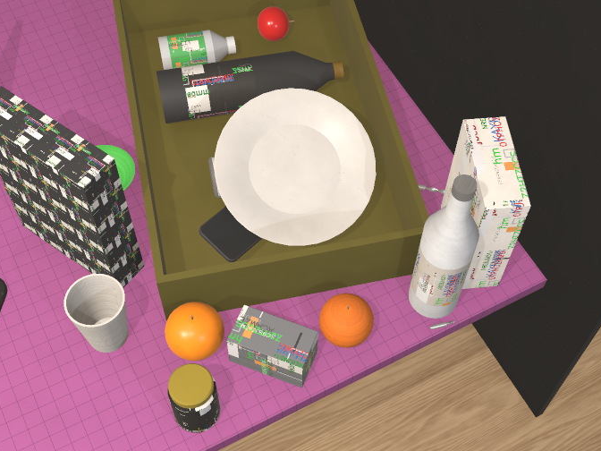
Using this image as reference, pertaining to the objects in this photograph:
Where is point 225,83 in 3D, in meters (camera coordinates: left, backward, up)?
(0.122, -1.483, 0.233)

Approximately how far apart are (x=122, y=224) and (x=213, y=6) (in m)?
0.55

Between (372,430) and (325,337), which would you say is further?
(372,430)

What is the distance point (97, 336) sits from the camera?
4.121ft

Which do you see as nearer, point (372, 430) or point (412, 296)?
point (412, 296)

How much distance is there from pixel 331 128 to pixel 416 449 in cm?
102.5

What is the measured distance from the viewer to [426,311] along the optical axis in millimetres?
1340

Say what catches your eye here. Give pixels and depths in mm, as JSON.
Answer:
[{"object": "box", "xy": [493, 195], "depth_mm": 1198}, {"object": "jar", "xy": [193, 397], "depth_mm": 1172}, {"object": "bottle", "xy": [194, 48], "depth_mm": 1556}]

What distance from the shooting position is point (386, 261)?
1338mm

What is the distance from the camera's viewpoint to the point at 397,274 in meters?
1.38

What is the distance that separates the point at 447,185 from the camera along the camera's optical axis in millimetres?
1397

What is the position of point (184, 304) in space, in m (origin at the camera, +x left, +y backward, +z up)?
(0.165, -1.288, -0.113)

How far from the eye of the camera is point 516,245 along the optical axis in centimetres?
142.1

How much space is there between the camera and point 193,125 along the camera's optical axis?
1539mm

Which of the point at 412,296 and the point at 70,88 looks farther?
the point at 70,88

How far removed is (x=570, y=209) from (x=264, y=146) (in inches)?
24.70

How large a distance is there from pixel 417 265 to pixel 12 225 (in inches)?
25.17

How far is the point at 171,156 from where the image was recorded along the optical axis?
1.50 meters
